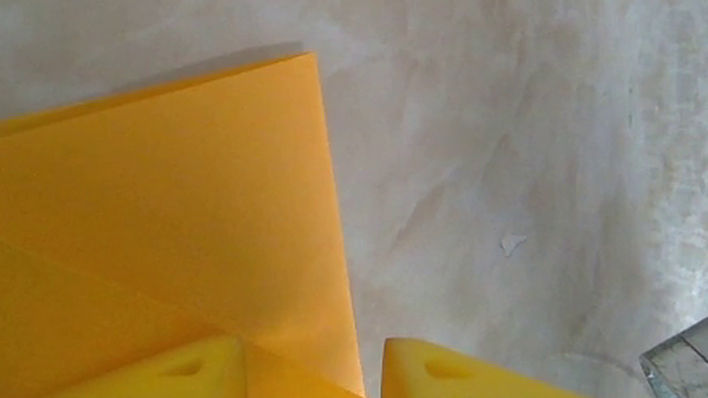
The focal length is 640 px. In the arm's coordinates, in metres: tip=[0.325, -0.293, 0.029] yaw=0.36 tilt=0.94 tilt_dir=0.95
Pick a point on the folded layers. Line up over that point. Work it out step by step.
Folded layers: at (123, 213)
Spot straight below the gripper: (254, 350)
Error right in the picture ≈ -0.024 m
Error up in the picture ≈ 0.023 m
Picture right, in the arm's axes = (cos(yaw), sin(yaw)) = (cos(0.36), sin(0.36)) = (0.936, 0.352)
Picture up, in the arm's axes = (-sin(yaw), cos(yaw)) = (-0.352, 0.936)
Move = error right · picture right + error up · picture up = -0.024 · (0.936, 0.352) + 0.023 · (-0.352, 0.936) = (-0.031, 0.013) m
Target = tip + move = (0.325, -0.293) + (-0.031, 0.013) = (0.294, -0.280) m
Length of the move = √((-0.031)² + 0.013²) = 0.034 m
Lined up to begin with (within 0.02 m)? 0.034 ≥ 0.02, so no
